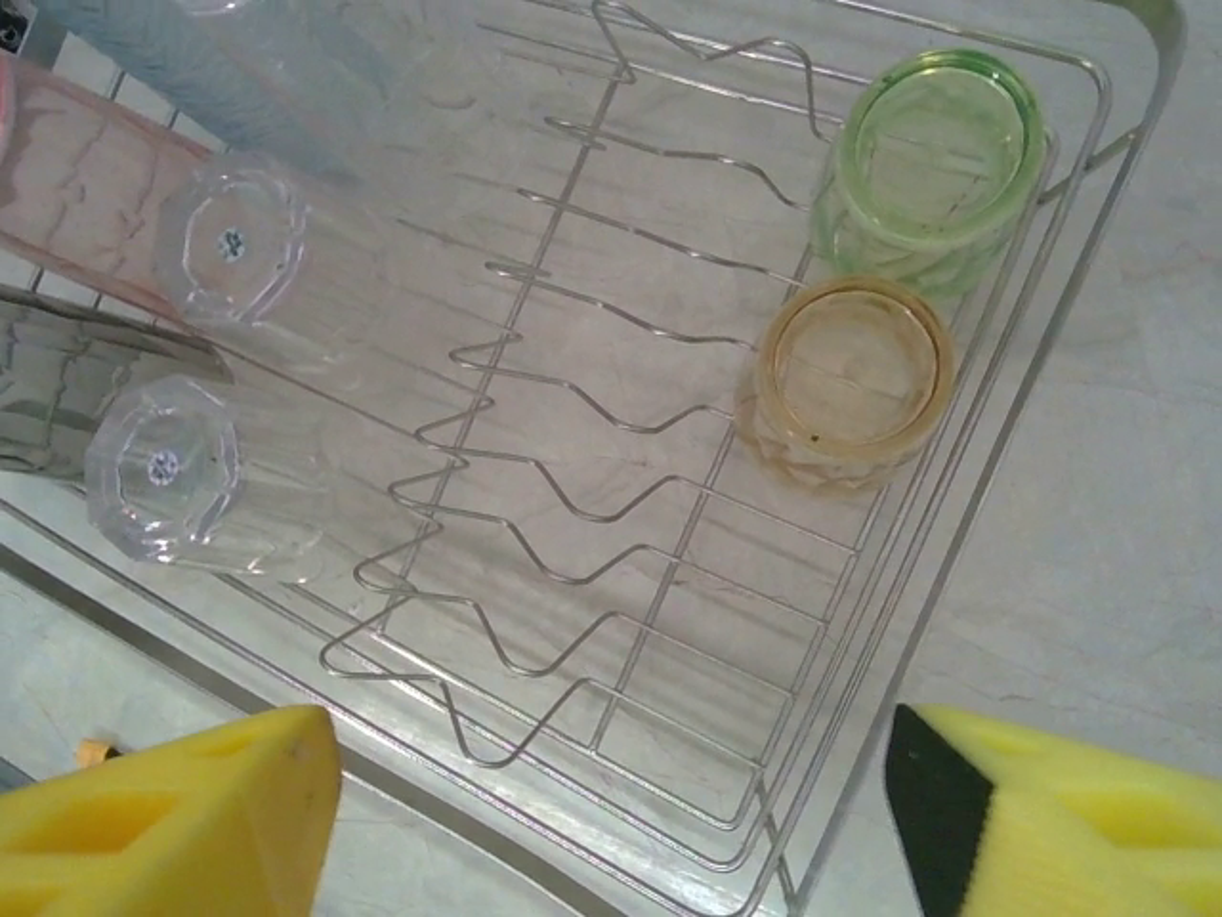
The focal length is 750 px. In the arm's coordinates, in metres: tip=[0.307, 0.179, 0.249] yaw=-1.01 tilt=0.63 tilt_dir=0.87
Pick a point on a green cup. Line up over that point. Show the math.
Green cup: at (930, 163)
Going straight down, the gripper lands at: (735, 618)
Error right in the picture: about 0.068 m
Error up in the picture: about 0.137 m
Picture right, in the arm's axes = (cos(yaw), sin(yaw)) = (cos(-1.01), sin(-1.01)) = (0.532, -0.847)
Picture up, in the arm's axes = (-sin(yaw), cos(yaw)) = (0.847, 0.532)
Move = error right * picture right + error up * picture up = 0.068 * (0.532, -0.847) + 0.137 * (0.847, 0.532) = (0.152, 0.015) m
Goal = tip + move = (0.307, 0.179) + (0.152, 0.015) = (0.459, 0.194) m
Length of the move = sqrt(0.152^2 + 0.015^2) = 0.153 m
Lined up already (within 0.02 m)? 0.153 >= 0.02, so no
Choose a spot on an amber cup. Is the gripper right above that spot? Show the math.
Amber cup: at (854, 383)
Going straight down, the gripper lands at: (735, 618)
Error right in the picture: about 0.043 m
Error up in the picture: about 0.074 m
Picture right, in the arm's axes = (cos(yaw), sin(yaw)) = (cos(-1.01), sin(-1.01)) = (0.532, -0.847)
Picture up, in the arm's axes = (-sin(yaw), cos(yaw)) = (0.847, 0.532)
Move = error right * picture right + error up * picture up = 0.043 * (0.532, -0.847) + 0.074 * (0.847, 0.532) = (0.086, 0.003) m
Goal = tip + move = (0.307, 0.179) + (0.086, 0.003) = (0.393, 0.182) m
Length of the move = sqrt(0.086^2 + 0.003^2) = 0.086 m
Lined up (within 0.02 m)? 0.086 >= 0.02, so no
